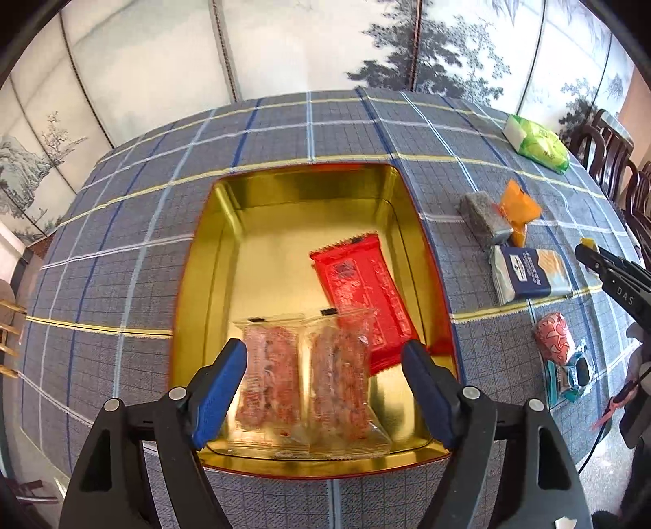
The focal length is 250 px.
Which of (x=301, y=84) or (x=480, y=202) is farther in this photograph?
(x=301, y=84)

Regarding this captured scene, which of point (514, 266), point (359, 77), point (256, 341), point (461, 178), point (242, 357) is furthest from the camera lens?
point (359, 77)

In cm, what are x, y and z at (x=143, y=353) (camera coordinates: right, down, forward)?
(-17.0, 7.2, 18.2)

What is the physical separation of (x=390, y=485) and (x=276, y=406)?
10.4cm

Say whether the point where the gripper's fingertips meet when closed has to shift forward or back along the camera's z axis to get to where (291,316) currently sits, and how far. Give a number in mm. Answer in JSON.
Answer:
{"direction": "forward", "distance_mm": 56}

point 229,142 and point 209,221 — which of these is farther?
point 229,142

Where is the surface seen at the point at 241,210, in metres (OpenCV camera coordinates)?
(-0.087, -0.070, 0.251)

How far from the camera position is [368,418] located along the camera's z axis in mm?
131

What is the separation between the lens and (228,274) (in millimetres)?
217

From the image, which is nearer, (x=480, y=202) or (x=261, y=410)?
(x=261, y=410)

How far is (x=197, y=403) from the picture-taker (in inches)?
2.61

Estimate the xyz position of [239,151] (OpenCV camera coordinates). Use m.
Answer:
(-0.124, -0.184, 0.320)

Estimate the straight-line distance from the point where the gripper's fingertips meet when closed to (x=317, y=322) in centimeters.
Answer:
4.4

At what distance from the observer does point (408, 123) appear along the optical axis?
1.138 feet

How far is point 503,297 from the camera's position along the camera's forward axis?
18.3cm

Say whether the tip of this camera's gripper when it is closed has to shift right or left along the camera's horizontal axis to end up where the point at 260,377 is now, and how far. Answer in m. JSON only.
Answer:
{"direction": "left", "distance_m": 0.042}

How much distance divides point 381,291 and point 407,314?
0.027 m

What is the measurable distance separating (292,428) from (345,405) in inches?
1.57

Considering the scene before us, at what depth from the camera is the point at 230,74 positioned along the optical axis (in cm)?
47.8

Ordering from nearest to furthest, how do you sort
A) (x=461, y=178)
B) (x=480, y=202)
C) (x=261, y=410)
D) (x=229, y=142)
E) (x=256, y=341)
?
(x=261, y=410), (x=256, y=341), (x=480, y=202), (x=461, y=178), (x=229, y=142)

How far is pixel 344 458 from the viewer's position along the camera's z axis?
131mm

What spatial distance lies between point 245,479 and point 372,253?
0.208m

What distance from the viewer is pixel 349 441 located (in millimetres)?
130

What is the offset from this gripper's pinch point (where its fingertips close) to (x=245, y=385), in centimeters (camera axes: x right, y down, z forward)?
(-5.2, 3.8, 2.1)

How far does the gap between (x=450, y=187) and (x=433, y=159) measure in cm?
5.8

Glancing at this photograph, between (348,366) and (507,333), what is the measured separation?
0.503 ft

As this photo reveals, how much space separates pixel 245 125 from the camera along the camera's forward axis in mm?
363
